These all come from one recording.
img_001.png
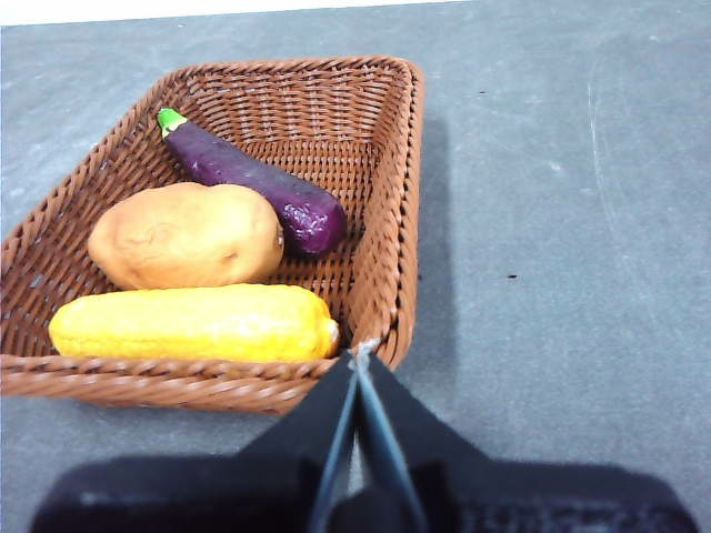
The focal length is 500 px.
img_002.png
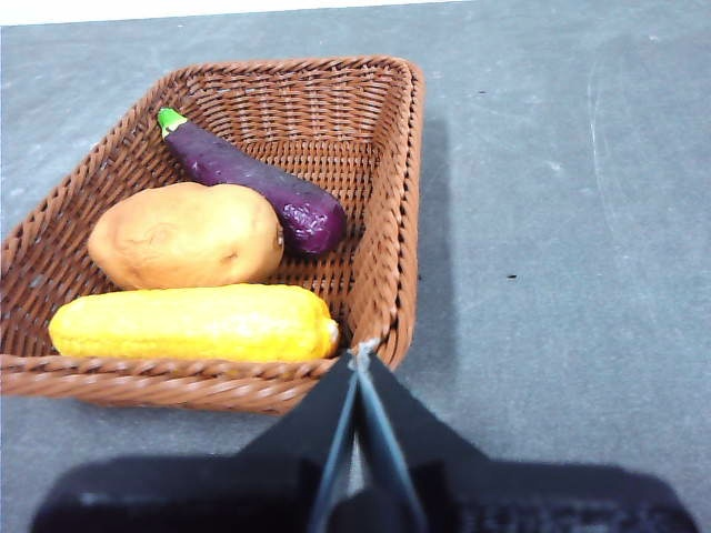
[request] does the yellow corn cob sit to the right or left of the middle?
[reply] Left.
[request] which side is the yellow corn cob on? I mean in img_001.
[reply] Left.
